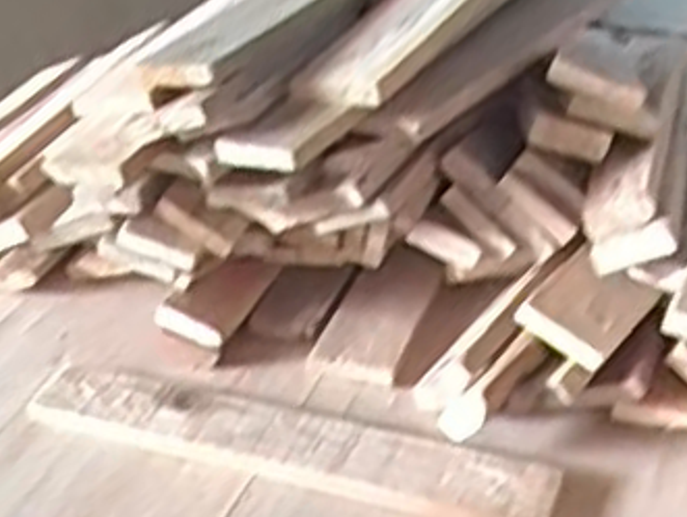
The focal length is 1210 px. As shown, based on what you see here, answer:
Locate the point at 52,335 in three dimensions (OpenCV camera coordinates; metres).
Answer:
(-0.229, 0.060, 0.936)

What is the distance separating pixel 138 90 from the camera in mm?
794

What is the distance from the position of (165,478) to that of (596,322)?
0.294m

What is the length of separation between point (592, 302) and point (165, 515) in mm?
306

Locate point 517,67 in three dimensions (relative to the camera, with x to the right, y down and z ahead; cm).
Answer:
(11.6, -12.8, 85.5)

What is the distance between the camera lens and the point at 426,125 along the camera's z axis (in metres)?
0.807

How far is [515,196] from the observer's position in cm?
84.8

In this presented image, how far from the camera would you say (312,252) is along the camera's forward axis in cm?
91.8

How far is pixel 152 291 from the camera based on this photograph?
0.959 meters

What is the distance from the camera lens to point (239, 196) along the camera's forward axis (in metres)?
0.812

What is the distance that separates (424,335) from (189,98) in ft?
0.856

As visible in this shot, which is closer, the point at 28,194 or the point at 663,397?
the point at 663,397

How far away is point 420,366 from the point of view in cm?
86.5

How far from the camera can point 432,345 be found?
0.880m

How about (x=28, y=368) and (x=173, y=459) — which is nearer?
(x=173, y=459)

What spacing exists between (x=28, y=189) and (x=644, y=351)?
1.584 ft

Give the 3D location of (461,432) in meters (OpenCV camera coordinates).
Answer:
(0.073, 0.110, 0.767)

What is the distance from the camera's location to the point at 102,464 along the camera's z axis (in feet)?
2.582

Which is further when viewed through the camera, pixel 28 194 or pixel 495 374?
pixel 28 194

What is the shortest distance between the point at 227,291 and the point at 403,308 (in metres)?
0.138

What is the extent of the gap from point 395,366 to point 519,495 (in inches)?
6.14
